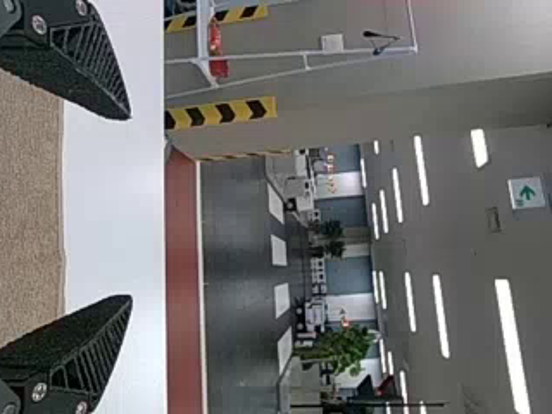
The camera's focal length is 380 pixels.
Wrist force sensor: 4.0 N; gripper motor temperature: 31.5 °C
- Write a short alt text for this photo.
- A sideways view from a robot gripper over a white surface, with a large room with plants and rows of ceiling lights behind it.
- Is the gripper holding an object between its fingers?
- No, there is nothing between the gripper's fingers.
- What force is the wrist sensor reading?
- The wrist force sensor reads 4.0 N.
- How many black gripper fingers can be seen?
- Two black gripper fingers can be seen.
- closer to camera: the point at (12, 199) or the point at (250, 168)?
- The point at (12, 199) is nearer the lens.
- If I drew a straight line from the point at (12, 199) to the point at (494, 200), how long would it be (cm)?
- I get 423 cm.
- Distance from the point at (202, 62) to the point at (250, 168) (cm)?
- My estimate is 373 cm.
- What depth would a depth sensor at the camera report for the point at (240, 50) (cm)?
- Its depth is about 228 cm.
